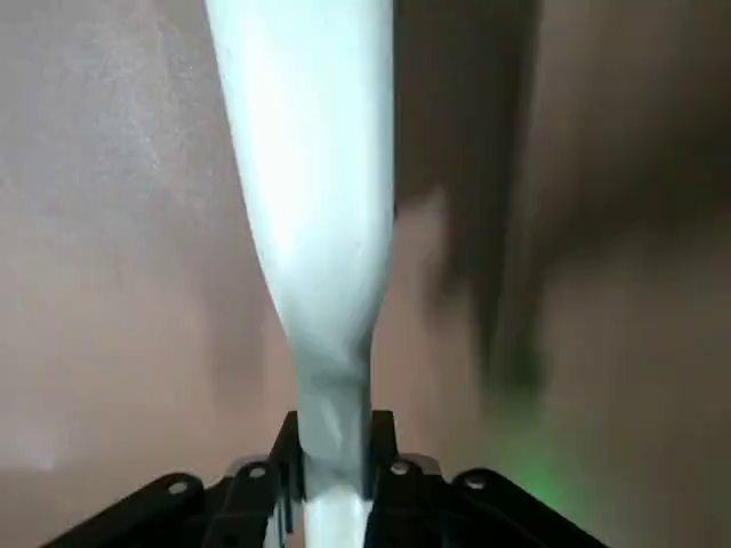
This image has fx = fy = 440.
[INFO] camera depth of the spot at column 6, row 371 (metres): 0.26
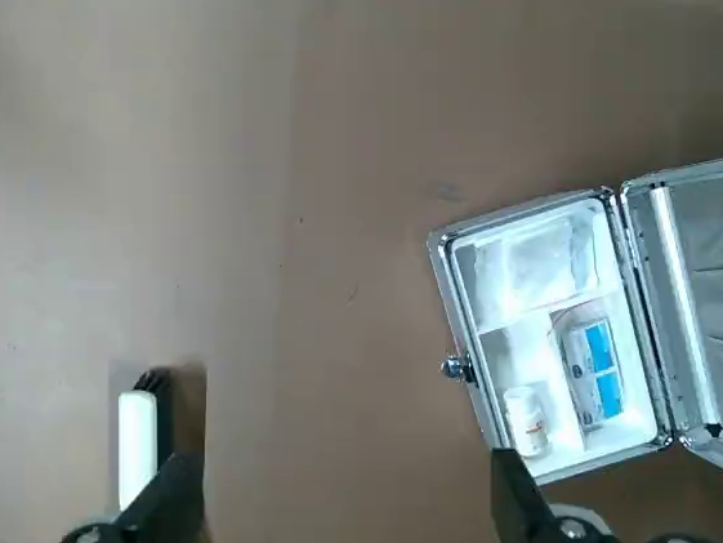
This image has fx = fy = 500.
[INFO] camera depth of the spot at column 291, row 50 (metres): 0.53
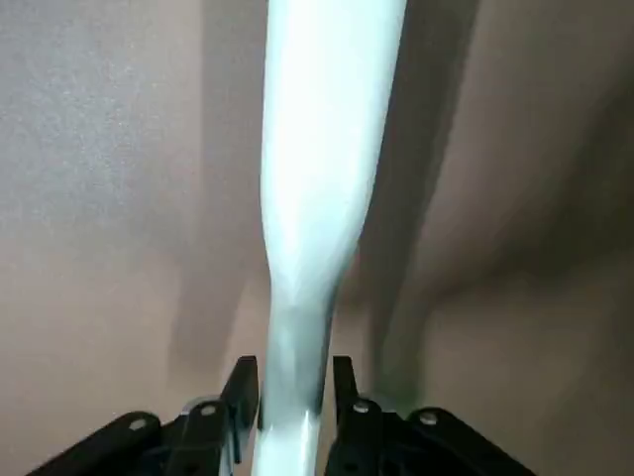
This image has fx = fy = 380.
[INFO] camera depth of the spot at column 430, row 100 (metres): 0.17
